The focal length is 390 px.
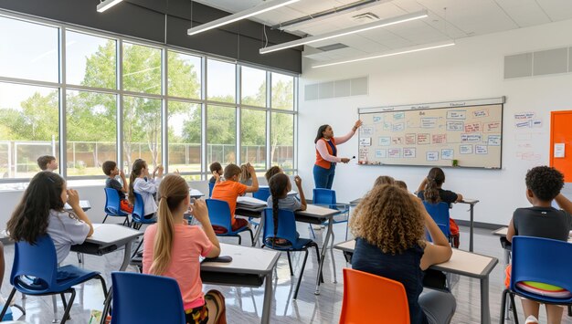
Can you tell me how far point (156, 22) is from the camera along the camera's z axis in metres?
6.59

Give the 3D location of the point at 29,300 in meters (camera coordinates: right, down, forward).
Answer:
(-2.14, 1.16, 3.26)

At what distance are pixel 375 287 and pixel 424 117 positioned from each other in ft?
20.3

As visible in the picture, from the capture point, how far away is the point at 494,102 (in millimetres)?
6543

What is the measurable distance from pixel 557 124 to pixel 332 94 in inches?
171

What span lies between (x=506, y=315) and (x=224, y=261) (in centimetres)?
238

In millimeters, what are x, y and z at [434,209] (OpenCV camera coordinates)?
(1549, 496, 4070)

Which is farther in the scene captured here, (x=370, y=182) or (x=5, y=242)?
(x=370, y=182)

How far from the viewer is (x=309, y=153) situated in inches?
366

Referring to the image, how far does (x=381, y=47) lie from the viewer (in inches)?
292

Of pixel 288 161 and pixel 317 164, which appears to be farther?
pixel 288 161

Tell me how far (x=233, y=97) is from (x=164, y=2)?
2.25 m

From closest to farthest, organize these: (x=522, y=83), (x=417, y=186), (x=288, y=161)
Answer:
1. (x=522, y=83)
2. (x=417, y=186)
3. (x=288, y=161)

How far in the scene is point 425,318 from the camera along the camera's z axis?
179cm

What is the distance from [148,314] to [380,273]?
1.04 meters

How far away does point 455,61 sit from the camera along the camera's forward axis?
6996mm

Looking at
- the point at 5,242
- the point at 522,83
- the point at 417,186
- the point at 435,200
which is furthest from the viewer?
the point at 417,186

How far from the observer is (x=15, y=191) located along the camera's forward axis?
5.36 m

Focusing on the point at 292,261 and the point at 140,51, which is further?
the point at 140,51

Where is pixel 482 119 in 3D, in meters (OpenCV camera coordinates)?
(3.37, -0.73, 6.68)

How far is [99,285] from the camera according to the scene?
3.67m

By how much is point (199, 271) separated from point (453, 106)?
247 inches

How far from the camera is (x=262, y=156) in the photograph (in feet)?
29.3
